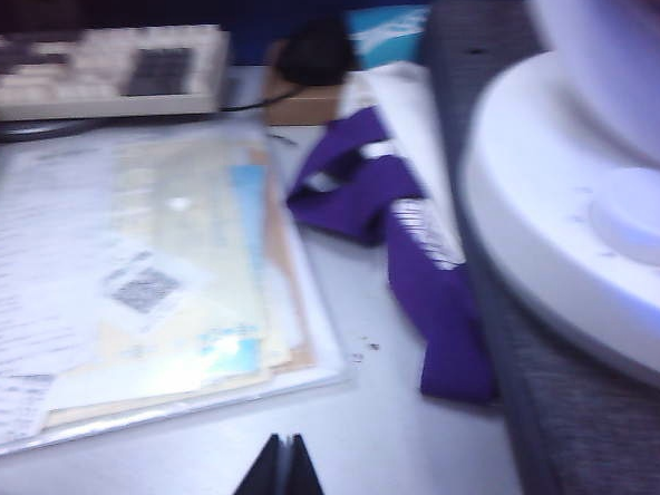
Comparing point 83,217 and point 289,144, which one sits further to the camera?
point 289,144

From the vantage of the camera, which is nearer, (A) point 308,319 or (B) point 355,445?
(B) point 355,445

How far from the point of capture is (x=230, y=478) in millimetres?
212

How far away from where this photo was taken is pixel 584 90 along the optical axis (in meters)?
0.201

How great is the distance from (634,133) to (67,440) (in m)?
0.267

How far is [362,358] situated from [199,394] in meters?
0.082

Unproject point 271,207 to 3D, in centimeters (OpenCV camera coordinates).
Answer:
(-4.2, -2.9, 36.6)

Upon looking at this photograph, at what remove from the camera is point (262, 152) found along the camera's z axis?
1.425ft

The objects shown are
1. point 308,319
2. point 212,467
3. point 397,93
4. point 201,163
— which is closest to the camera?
point 212,467

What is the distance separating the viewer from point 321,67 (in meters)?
0.474

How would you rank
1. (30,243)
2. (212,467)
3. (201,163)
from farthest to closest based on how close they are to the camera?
(201,163) > (30,243) > (212,467)

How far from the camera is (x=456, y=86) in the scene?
332 millimetres

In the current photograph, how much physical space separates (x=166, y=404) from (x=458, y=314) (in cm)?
14.3

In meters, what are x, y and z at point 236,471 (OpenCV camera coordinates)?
(-0.039, 0.094, 0.214)

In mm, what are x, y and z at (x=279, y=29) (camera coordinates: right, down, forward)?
(-56, -243, 565)

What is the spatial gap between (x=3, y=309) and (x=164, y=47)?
13.35 inches

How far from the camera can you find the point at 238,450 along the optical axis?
22.2 cm

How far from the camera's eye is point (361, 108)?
35.7 cm

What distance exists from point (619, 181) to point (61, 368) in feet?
0.860

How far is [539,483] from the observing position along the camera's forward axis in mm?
171

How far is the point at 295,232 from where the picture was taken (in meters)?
0.344

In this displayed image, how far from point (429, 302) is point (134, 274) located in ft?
0.583

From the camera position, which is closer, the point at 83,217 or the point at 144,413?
the point at 144,413
